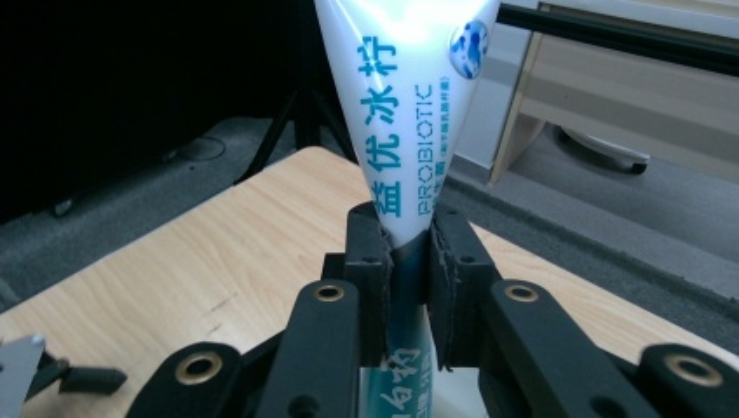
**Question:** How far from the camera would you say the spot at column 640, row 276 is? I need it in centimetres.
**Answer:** approx. 120.5 centimetres

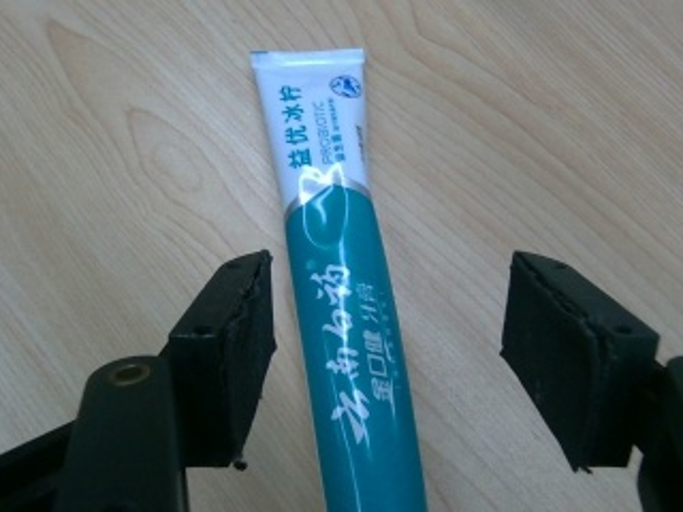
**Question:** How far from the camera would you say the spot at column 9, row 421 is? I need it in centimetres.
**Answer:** approx. 15.3 centimetres

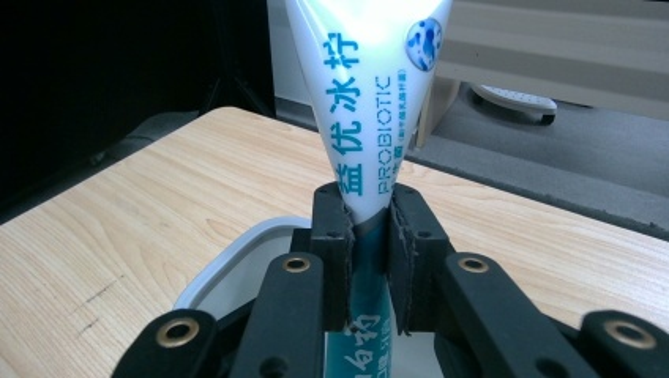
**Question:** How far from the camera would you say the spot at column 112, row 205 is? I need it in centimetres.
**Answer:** approx. 33.7 centimetres

